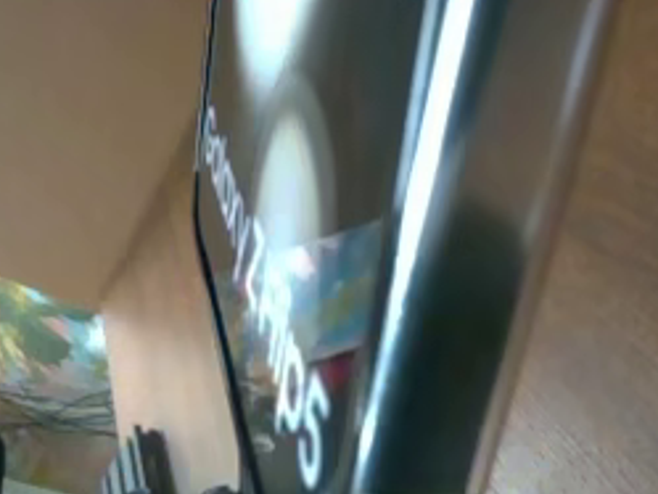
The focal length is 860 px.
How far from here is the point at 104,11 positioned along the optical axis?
2.800ft

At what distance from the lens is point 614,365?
327 mm

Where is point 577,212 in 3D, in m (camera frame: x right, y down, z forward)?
(0.107, -0.015, 0.376)

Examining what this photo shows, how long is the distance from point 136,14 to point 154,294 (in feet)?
0.941

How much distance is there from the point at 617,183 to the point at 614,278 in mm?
43

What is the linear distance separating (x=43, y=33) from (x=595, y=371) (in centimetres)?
69.6

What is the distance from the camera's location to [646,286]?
32.9 centimetres

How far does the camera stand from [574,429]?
333 millimetres

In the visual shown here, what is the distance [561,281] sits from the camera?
1.206 feet

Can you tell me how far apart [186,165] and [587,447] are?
26.19 inches

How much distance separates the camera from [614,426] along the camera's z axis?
317 mm

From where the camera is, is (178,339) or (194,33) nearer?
(178,339)

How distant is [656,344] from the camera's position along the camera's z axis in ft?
1.032

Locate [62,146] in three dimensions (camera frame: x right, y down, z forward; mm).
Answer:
(-289, -109, 912)

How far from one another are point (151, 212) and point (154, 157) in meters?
0.064

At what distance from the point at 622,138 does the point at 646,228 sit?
0.048m

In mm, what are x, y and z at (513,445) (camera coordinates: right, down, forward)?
(75, 81, 357)

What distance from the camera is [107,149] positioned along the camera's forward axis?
927mm

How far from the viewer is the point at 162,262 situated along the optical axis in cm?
85.6
